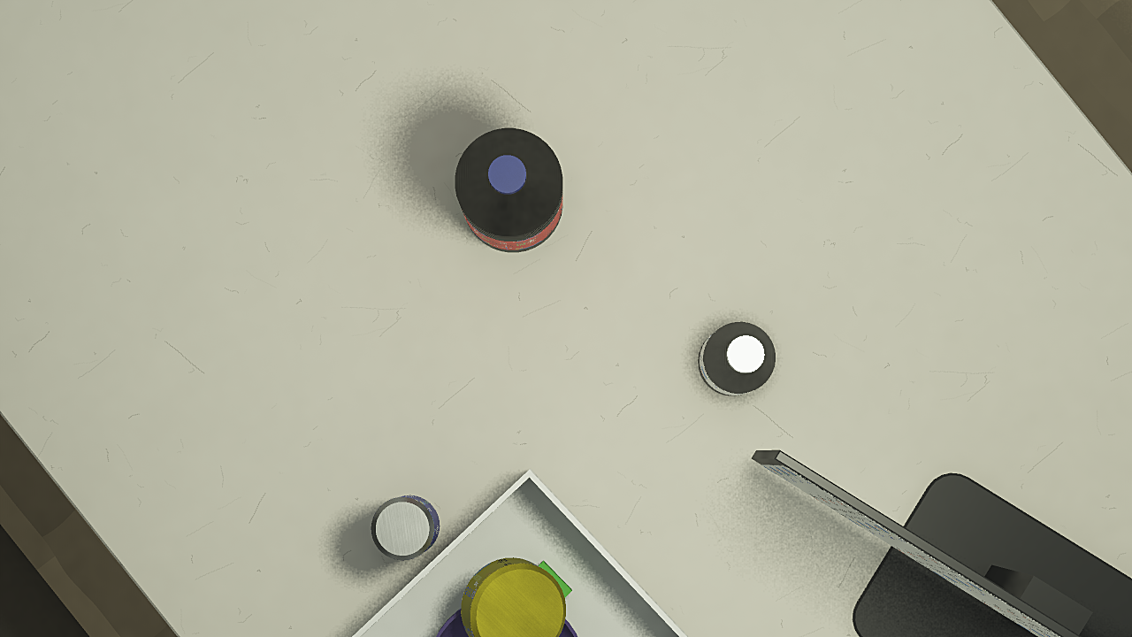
### Is the camera more than 2 metres away from pixel [256, 479]?
Options: Yes | No
Yes

### Can you estimate how far the can seen at [405, 527] is from pixel [1039, 541]?
Options: 4.52 metres | 2.26 metres | 1.13 metres | 0.56 metres
0.56 metres

### Quick one: depth of the can seen at [405, 527]?
Options: 2.87 metres | 5.92 metres
2.87 metres

### Can you estimate how far pixel [569, 622] is from the bottle seen at [737, 359]?
Options: 0.08 metres | 0.35 metres | 0.72 metres | 0.17 metres
0.35 metres

### Work out how far the bottle seen at [737, 359] is from the camera's viewpoint.
Options: 2.78 metres | 1.41 metres
2.78 metres

### For this image, determine the depth of pixel [1039, 541].
Options: 3.00 metres | 5.91 metres | 11.64 metres | 1.52 metres
3.00 metres

### Looking at this photo, what's the depth of pixel [433, 602]?
Options: 5.30 metres | 1.70 metres | 3.00 metres | 0.96 metres
3.00 metres

### Is pixel [569, 622] less than 2 metres from the camera?
Options: No | Yes
No

